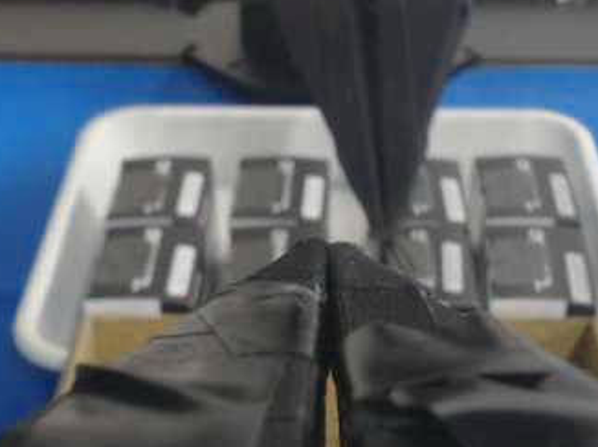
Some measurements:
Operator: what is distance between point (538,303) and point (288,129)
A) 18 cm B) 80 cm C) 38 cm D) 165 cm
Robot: A
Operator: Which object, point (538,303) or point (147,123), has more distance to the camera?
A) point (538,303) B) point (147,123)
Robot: B
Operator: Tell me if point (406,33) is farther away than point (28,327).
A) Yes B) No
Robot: B
